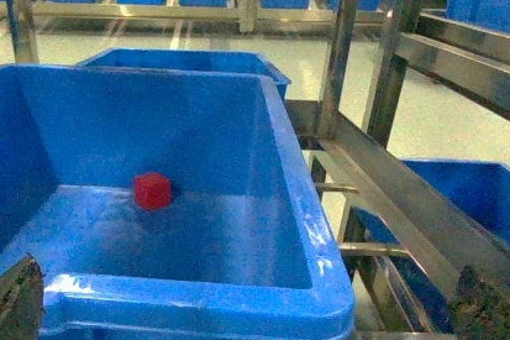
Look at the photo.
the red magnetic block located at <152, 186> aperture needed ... 5cm
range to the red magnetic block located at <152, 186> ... 63cm
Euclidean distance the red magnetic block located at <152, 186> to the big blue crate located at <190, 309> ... 45cm
